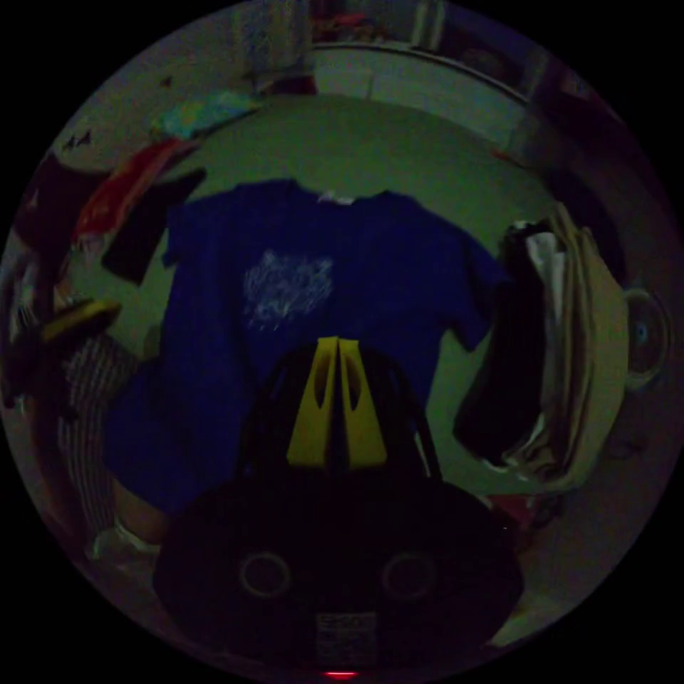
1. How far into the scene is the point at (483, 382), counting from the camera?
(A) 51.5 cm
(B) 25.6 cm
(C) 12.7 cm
(B)
